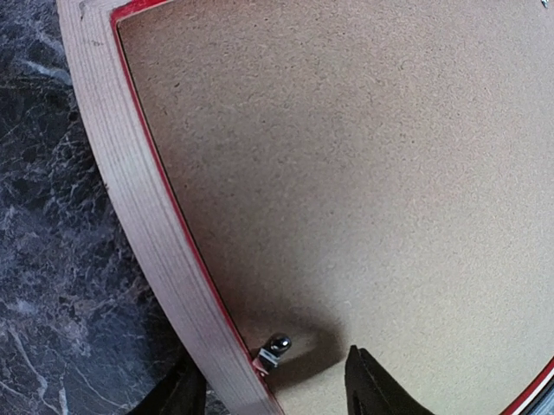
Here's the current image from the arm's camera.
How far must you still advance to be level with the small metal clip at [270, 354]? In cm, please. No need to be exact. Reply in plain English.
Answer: The forward offset of the small metal clip at [270, 354] from the gripper's fingertips along the approach axis is 1 cm.
